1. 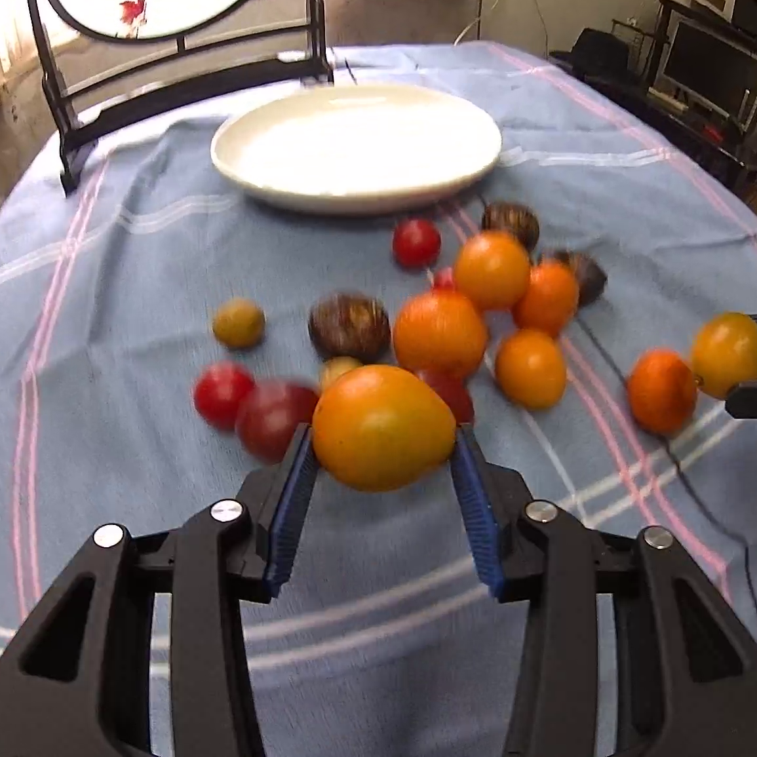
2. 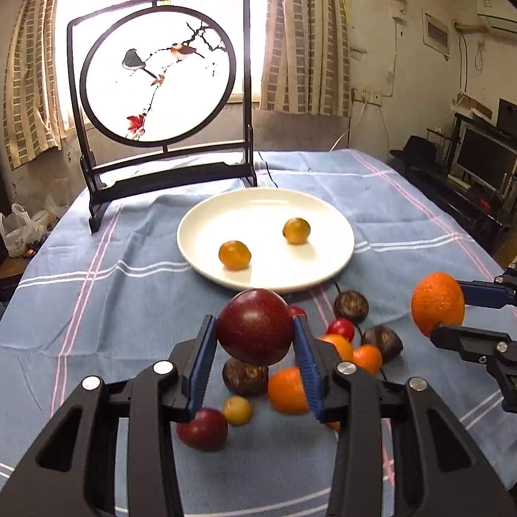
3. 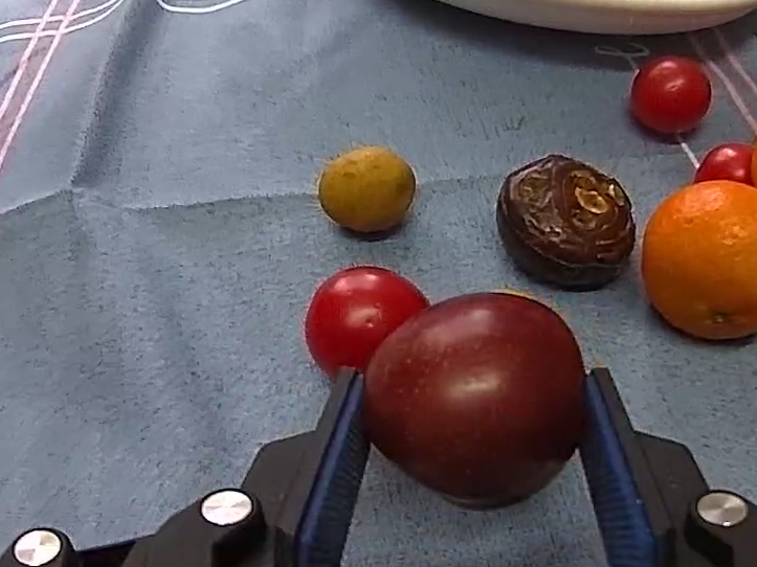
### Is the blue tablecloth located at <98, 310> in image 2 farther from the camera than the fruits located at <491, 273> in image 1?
yep

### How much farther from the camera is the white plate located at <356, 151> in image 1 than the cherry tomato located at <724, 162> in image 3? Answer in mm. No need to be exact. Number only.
146

